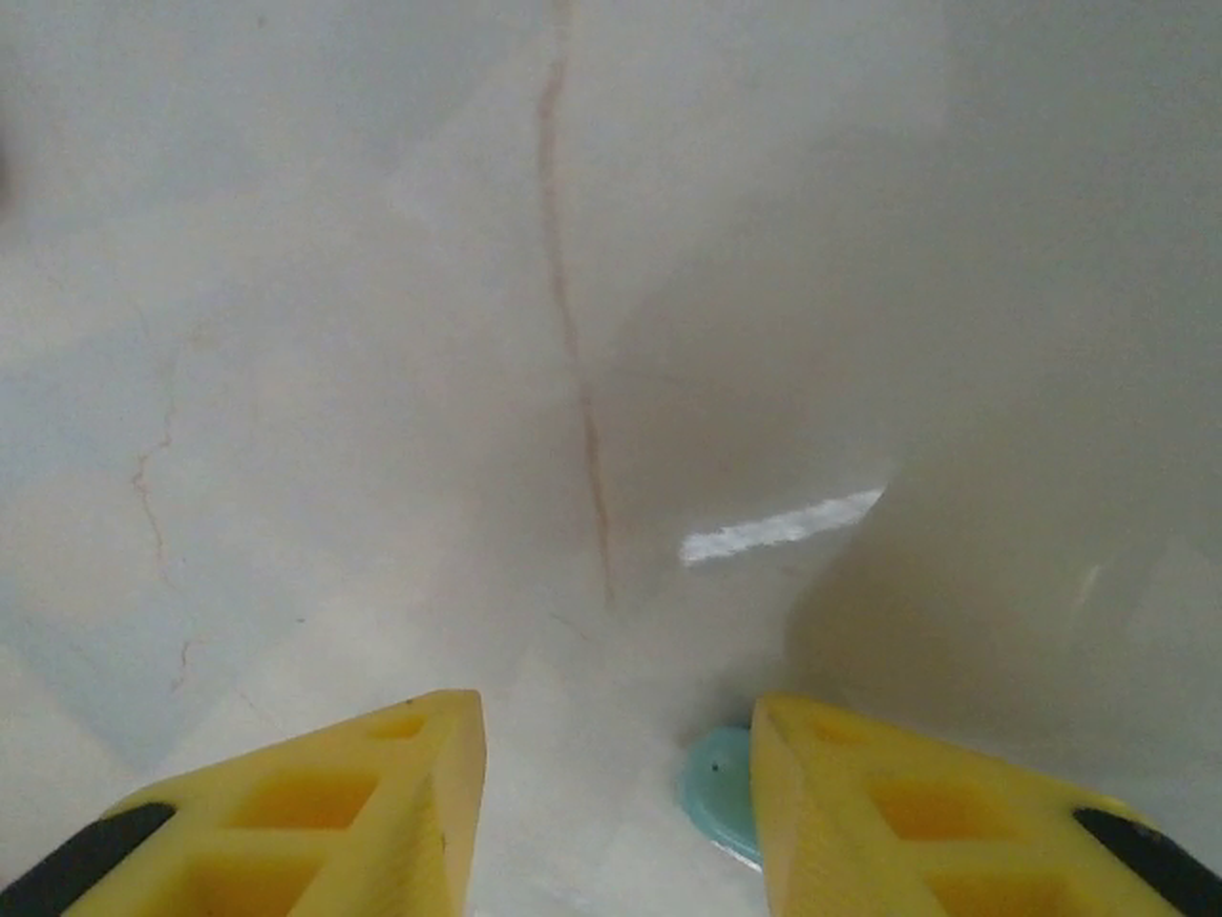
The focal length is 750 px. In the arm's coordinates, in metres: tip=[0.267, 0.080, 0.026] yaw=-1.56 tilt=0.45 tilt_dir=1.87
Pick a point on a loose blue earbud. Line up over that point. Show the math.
Loose blue earbud: pixel (720, 803)
Where the gripper would land: (655, 658)
Offset right in the image ≈ 0.014 m
Offset up in the image ≈ -0.009 m
Image right, in the arm's axes = (cos(yaw), sin(yaw)) = (cos(-1.56), sin(-1.56)) = (0.011, -1.000)
Image up, in the arm's axes = (-sin(yaw), cos(yaw)) = (1.000, 0.011)
Move = offset right × image right + offset up × image up = 0.014 × (0.011, -1.000) + (-0.009) × (1.000, 0.011) = (-0.009, -0.014) m
New position = tip + move = (0.267, 0.080) + (-0.009, -0.014) = (0.258, 0.066) m
Distance to move = √((-0.009)² + (-0.014)²) = 0.017 m
Lined up to begin with (within 0.02 m)? 0.017 < 0.02, so yes
